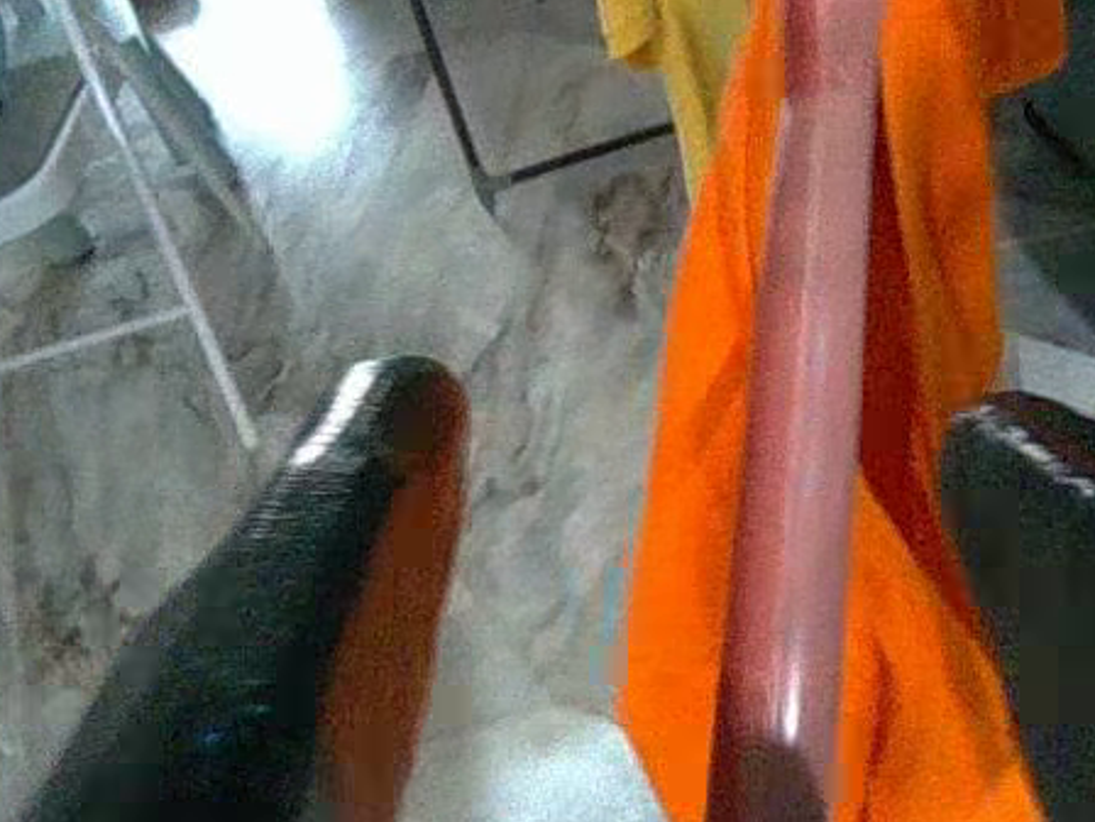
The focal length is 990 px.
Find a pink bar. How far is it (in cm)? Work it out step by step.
Location: (812, 275)
Endpoints: (753, 368), (862, 377)
Size in pixels = √((862 − 753)² + (377 − 368)²) = 109 px
Real size ≈ 1.1 cm
Depth = focal length × real size ÷ size in pixels = 990 × 1.1 ÷ 109 = 10.0 cm
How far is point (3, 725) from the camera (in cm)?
101.4
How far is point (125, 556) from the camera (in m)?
1.134
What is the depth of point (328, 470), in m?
0.077
